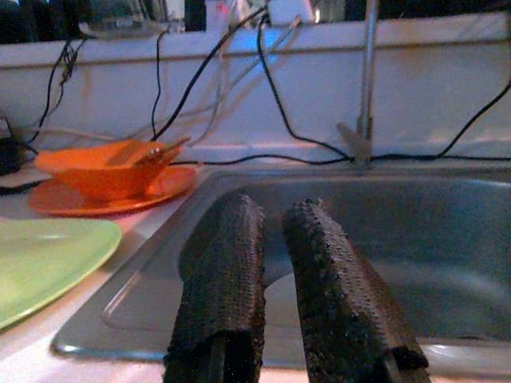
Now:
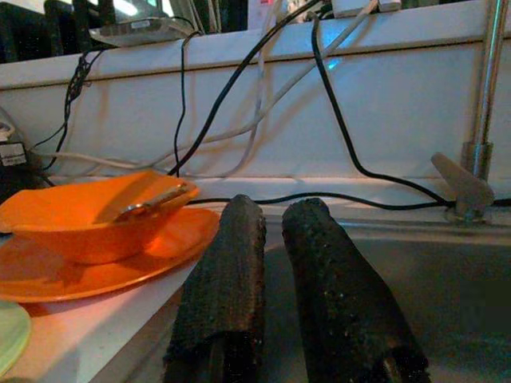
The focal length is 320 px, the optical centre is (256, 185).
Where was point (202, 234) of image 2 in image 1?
[185, 179]
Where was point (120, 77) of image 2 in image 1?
[101, 63]
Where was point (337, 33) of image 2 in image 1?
[275, 38]
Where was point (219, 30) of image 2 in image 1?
[184, 28]
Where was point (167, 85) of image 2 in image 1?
[144, 71]
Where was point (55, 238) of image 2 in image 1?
[92, 176]
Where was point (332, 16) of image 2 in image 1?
[271, 26]
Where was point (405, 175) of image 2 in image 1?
[322, 140]
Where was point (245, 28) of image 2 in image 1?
[205, 28]
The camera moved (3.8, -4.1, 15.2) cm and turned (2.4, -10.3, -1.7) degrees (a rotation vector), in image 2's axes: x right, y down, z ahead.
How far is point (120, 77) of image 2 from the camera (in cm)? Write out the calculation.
Match in image 1: (101, 63)
Lens distortion: small
With the camera's turn undone = (101, 63) rotated by (-2.4, 10.3, 1.7) degrees = (172, 82)
Parallax in x = 172 − 120 = 52 px
Pixels from centre = 172 − 256 = -84 px
Depth = (focal length × move right − pixels from centre × move ahead) / parallax = (320 × 3.8 − (-84) × 15.2) / 52 = (1216 − (-1276.8)) / 52 = 2492.8 / 52 = 47.9 cm
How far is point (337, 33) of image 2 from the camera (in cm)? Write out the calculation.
Match in image 1: (275, 38)
Lens distortion: small
With the camera's turn undone = (275, 38) rotated by (-2.4, 10.3, 1.7) degrees = (337, 52)
Parallax in y = 52 − 33 = 19 px
Pixels from centre = 52 − 185 = -133 px
Depth = (focal length × move down − pixels from centre × move ahead) / parallax = (320 × (-4.1) − (-133) × 15.2) / 19 = (-1312 − (-2021.6)) / 19 = 709.6 / 19 = 37.3 cm
